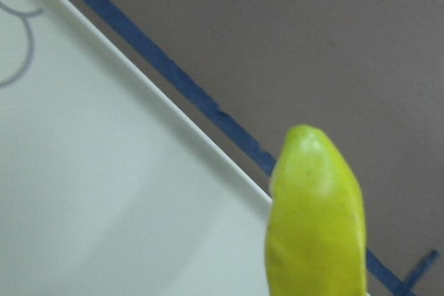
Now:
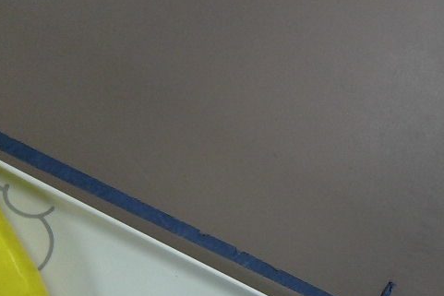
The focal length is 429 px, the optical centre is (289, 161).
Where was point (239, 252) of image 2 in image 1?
[260, 149]
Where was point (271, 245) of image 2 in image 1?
hidden
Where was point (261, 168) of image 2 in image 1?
[315, 54]
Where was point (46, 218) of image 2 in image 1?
[30, 20]
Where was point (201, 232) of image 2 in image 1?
[220, 109]
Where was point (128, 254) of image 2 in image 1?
[121, 102]
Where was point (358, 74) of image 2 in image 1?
out of view
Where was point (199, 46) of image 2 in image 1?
out of view
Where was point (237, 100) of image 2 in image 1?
out of view
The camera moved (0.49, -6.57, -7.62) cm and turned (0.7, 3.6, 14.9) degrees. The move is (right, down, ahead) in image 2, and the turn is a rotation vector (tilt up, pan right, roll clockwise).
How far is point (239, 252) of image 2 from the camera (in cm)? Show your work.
Match in image 1: (260, 149)
Lens distortion: small
With the camera's turn undone = (260, 149) rotated by (-0.7, -3.6, -14.9) degrees = (232, 166)
Parallax in y = 166 - 252 = -86 px
Pixels from centre = 166 - 161 = 5 px
Depth = (focal length * move down - pixels from centre * move ahead) / parallax = (429 * (-6.57) - 5 * (-7.62)) / (-86) = (-2818.53 - (-38.1)) / (-86) = -2780.43 / (-86) = 32.3 cm
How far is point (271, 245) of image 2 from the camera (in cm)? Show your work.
Match in image 1: hidden, so can't triangulate
Estimated depth: about 33.3 cm
